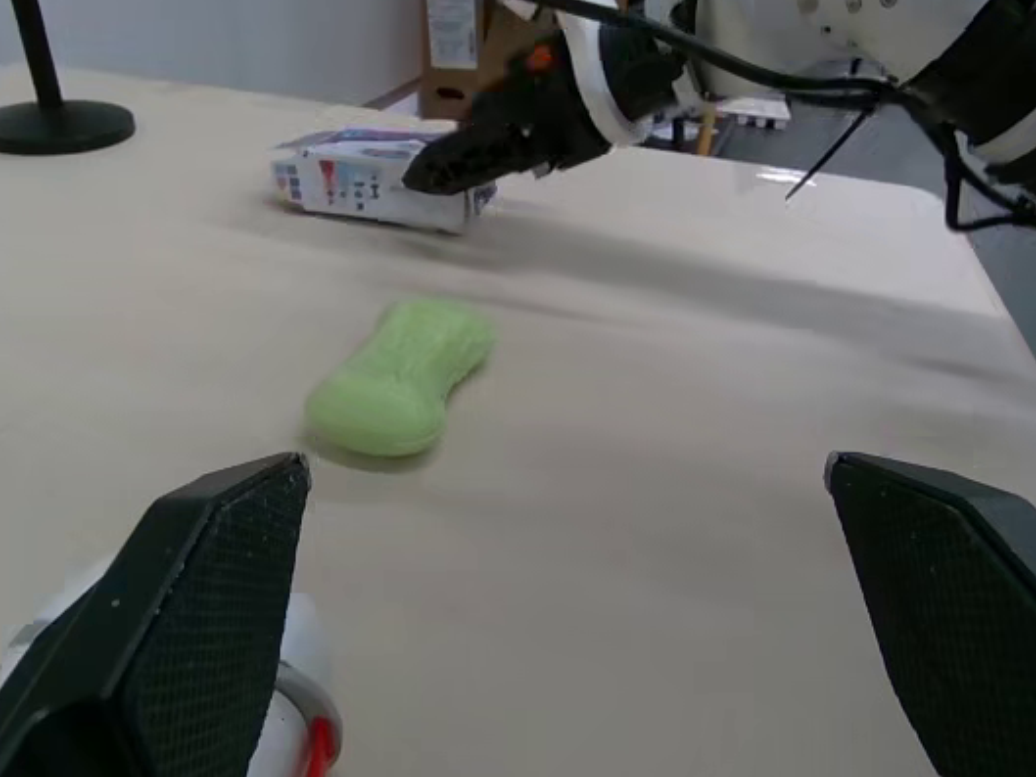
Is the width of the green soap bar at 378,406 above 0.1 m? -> No
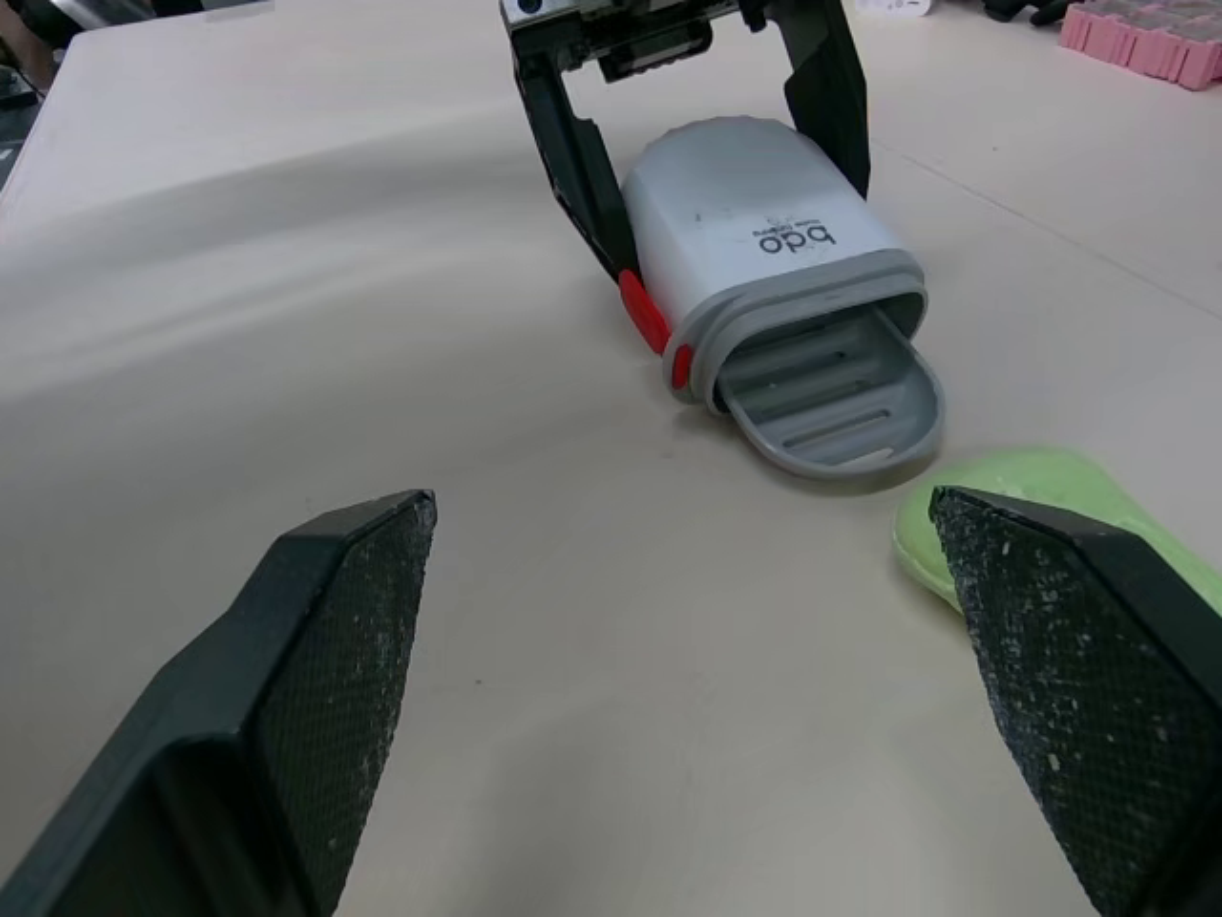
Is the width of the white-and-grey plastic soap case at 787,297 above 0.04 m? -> Yes
